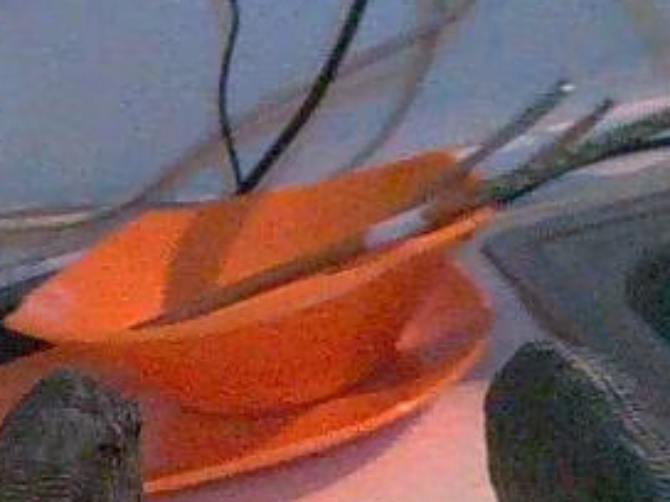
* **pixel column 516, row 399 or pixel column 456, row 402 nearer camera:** Pixel column 516, row 399
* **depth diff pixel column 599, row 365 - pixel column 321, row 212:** -35.6 cm
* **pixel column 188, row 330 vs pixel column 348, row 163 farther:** Pixel column 348, row 163
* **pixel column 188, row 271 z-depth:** 44.1 cm
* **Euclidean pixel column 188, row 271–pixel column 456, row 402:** 14.9 cm
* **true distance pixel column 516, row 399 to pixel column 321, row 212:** 35.4 cm
